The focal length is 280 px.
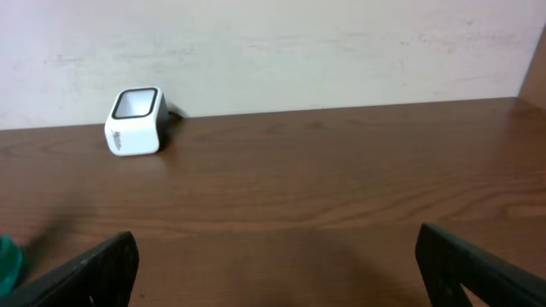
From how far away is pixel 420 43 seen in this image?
539 mm

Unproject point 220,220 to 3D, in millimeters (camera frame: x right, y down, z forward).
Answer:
(-60, 82, 334)

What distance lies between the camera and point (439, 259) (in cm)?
8.3

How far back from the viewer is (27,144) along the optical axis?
55.3 centimetres

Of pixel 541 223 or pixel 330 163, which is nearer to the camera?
pixel 541 223

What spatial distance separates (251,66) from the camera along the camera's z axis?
0.557 m

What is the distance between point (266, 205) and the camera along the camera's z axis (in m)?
0.349

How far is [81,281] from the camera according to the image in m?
0.069

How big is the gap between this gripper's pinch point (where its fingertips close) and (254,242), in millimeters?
216

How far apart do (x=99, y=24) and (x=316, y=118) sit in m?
0.452

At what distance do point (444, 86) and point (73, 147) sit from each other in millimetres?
761

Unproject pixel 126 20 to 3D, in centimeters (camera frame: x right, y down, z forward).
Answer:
(-26.9, -24.6, 51.3)

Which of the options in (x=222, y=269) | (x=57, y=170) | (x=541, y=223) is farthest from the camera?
(x=57, y=170)

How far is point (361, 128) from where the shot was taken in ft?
1.691

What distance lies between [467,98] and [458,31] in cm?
14.9

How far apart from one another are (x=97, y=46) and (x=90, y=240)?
0.400m

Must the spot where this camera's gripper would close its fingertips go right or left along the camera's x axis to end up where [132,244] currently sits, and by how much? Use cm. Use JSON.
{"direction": "left", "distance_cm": 4.6}

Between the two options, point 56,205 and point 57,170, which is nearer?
point 56,205

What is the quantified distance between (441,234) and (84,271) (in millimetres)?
100

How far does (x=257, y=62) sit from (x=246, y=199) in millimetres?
308

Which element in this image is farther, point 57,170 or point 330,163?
point 57,170

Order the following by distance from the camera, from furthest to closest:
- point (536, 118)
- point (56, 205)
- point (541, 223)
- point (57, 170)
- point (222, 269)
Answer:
point (536, 118)
point (57, 170)
point (56, 205)
point (541, 223)
point (222, 269)

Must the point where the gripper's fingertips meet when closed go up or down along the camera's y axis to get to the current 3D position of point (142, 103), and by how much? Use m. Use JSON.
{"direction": "up", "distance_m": 0.123}

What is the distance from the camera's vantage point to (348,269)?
0.869 ft

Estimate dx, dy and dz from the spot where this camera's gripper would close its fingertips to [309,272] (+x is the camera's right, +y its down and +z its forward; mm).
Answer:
(37, 81, 170)

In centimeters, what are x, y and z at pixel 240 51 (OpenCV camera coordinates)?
(-5.9, -19.8, 54.2)

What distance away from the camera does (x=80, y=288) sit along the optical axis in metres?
0.068
